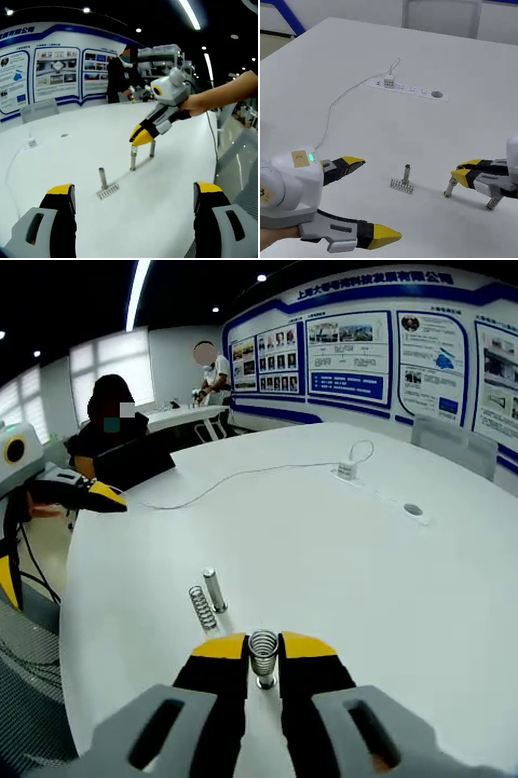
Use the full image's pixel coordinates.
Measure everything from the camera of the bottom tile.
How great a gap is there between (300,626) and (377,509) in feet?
0.876

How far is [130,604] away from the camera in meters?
0.229

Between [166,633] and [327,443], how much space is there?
717 millimetres

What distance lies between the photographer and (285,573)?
0.862ft

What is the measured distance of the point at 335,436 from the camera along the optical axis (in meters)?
0.812

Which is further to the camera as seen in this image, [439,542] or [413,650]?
[439,542]

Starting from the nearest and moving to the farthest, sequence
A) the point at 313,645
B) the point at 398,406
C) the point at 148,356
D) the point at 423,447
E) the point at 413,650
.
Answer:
the point at 313,645 → the point at 413,650 → the point at 423,447 → the point at 398,406 → the point at 148,356

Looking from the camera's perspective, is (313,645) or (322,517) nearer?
(313,645)

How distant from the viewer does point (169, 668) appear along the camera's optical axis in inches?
6.55

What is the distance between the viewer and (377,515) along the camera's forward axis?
34.9 centimetres

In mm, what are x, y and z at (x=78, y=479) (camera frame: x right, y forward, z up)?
(-194, 187, 45)

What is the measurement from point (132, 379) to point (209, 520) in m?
4.535

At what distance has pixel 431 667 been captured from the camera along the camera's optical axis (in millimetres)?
135

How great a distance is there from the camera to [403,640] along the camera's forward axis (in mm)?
170

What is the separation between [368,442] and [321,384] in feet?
6.865

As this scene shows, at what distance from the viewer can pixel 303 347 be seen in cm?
224.4

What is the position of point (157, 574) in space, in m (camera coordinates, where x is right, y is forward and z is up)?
(-0.134, 0.271, -0.071)
